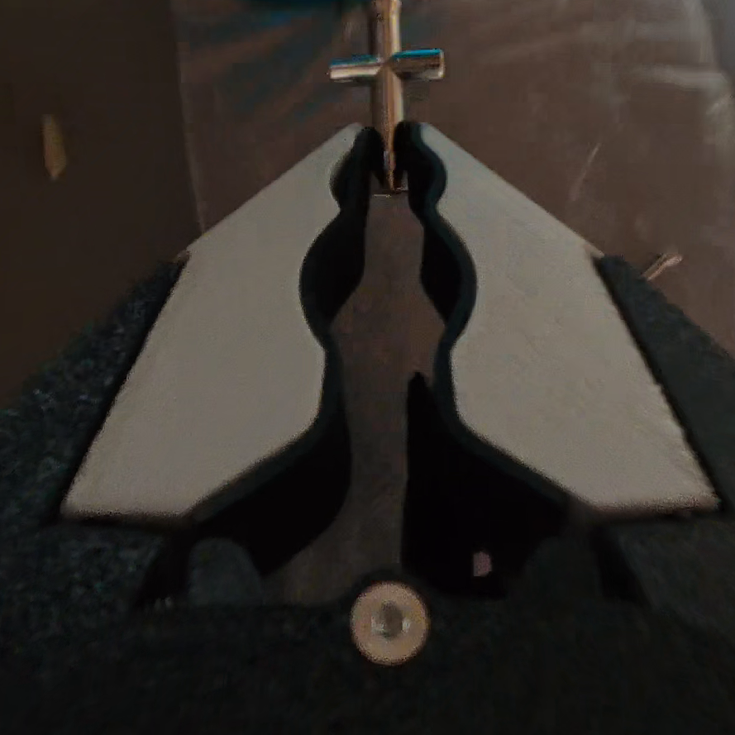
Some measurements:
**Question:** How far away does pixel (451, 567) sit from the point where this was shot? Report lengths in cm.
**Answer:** 18.9 cm.

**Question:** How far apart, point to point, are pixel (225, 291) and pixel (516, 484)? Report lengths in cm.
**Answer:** 4.4 cm.

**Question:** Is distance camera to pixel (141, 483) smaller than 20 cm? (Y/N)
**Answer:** Y.

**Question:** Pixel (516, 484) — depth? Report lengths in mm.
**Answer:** 70 mm.

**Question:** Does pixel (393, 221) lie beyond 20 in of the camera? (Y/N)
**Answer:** N.

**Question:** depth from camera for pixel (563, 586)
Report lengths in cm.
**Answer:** 6.3 cm.

